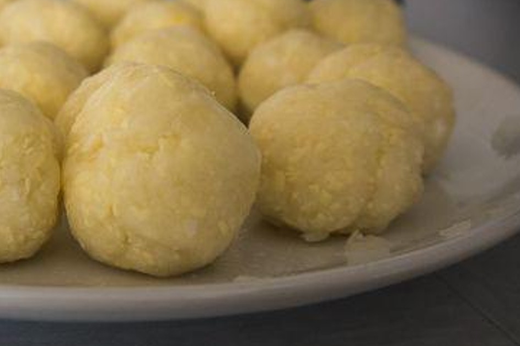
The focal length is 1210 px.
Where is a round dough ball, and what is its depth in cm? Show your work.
Location: (156, 173)
Edge pixels: (143, 65), (171, 274)
Apparent size = sqrt((171 - 143)^2 + (274 - 65)^2) = 211 px
True size: about 5.1 cm
Depth = focal length * true size / apparent size = 1210 * 5.1 / 211 = 29.2 cm
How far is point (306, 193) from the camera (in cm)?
30.2
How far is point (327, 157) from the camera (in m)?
0.305
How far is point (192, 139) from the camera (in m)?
0.290
